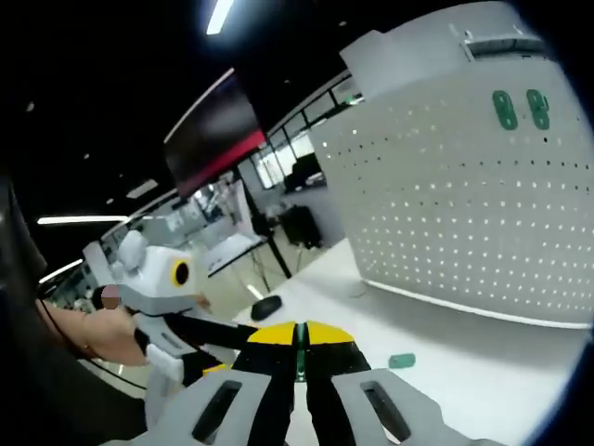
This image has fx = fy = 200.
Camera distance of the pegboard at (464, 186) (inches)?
About 7.1 inches from the camera.

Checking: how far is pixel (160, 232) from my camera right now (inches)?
Maybe 184.9 inches.

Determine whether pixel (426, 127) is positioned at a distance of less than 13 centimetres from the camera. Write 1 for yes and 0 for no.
0

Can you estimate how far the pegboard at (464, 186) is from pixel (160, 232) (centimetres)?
Estimated: 625.3 centimetres.

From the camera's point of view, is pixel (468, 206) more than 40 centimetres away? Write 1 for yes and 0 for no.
0

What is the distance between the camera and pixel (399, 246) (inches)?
Roughly 12.8 inches.

